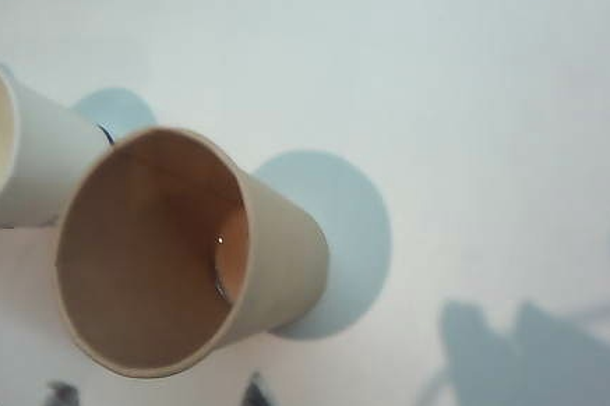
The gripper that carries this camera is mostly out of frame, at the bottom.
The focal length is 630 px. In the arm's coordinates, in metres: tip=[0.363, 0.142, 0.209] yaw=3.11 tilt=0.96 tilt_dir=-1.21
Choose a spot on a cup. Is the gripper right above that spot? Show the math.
Cup: at (184, 258)
Spot straight below the gripper: (418, 366)
Offset right in the image ≈ -0.086 m
Offset up in the image ≈ 0.039 m
Image right, in the arm's axes = (cos(yaw), sin(yaw)) = (cos(3.11), sin(3.11)) = (-1.000, 0.032)
Image up, in the arm's axes = (-sin(yaw), cos(yaw)) = (-0.032, -1.000)
Move = offset right × image right + offset up × image up = -0.086 × (-1.000, 0.032) + 0.039 × (-0.032, -1.000) = (0.085, -0.042) m
New position = tip + move = (0.363, 0.142) + (0.085, -0.042) = (0.448, 0.100) m
Length of the move = √(0.085² + (-0.042)²) = 0.095 m
Lined up (within 0.02 m)? 0.095 ≥ 0.02, so no
